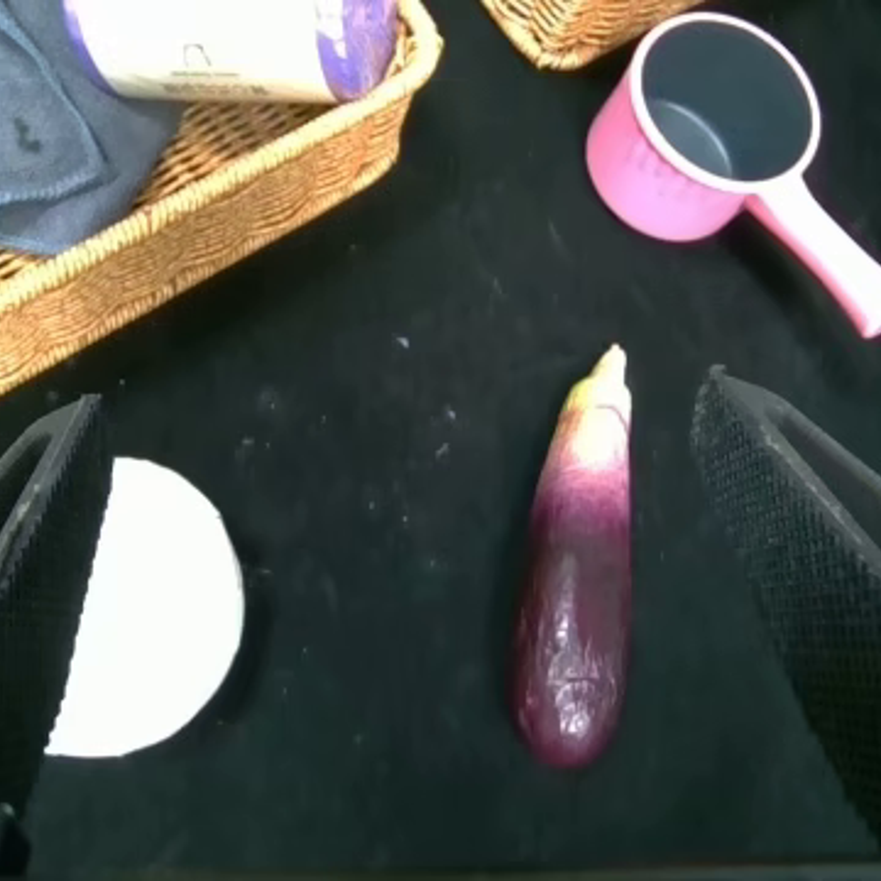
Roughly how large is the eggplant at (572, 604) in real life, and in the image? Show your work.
Physical span ≈ 14.4 cm
Opposite edges: (572, 390), (572, 767)
Span in pixels = 767 − 390 = 377 px
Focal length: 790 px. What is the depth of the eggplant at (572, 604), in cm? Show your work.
Distance = focal length × physical span ÷ span in pixels = 790 × 14.4 ÷ 377 = 30.2 cm
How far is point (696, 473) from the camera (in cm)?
34.1
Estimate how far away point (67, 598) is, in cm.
9.9
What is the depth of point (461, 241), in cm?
35.3
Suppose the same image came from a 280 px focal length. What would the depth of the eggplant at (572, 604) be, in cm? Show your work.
Distance = focal length × physical span ÷ span in pixels = 280 × 14.4 ÷ 377 = 10.7 cm
